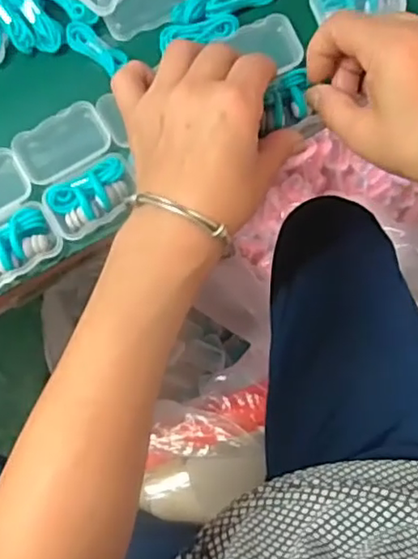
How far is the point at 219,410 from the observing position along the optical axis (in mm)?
586

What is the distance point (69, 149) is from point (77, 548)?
0.24m

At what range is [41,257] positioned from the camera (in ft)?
1.17

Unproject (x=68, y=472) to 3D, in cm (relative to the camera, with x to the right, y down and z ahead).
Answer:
(-6.3, 8.7, 27.0)

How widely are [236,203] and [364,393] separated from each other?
261mm

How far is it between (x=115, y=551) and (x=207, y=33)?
12.04 inches

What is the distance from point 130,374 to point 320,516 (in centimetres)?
18.0

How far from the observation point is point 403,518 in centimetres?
36.6

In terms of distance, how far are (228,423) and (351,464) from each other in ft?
0.53

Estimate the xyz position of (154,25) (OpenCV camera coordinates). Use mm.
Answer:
(-34, -161, 395)

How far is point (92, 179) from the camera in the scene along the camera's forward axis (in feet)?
1.18

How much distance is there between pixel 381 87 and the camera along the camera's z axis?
0.31 metres

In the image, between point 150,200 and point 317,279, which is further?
point 317,279

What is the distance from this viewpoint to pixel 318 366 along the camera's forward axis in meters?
0.54

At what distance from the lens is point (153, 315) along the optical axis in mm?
290

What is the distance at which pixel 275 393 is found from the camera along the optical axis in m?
0.55

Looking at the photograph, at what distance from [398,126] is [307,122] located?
0.07 metres

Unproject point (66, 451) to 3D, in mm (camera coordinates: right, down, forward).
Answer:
(-65, 79, 274)

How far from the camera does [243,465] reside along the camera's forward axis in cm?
55.2
